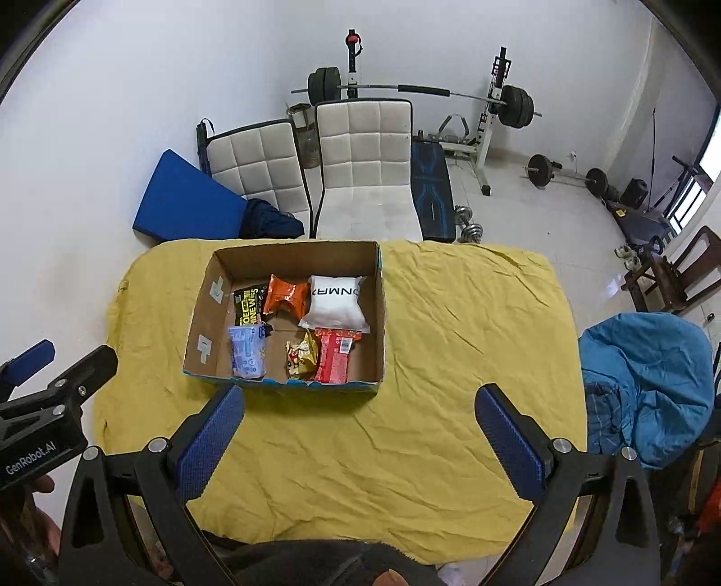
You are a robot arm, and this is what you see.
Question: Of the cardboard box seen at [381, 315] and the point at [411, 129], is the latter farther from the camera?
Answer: Yes

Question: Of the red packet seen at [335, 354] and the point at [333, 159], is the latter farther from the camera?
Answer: Yes

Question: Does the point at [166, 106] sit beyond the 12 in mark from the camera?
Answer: Yes

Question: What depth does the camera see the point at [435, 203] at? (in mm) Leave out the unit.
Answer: 1529

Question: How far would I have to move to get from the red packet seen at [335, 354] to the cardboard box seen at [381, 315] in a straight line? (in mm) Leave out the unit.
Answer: 102

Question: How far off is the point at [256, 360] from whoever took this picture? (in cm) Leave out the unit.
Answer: 45.8

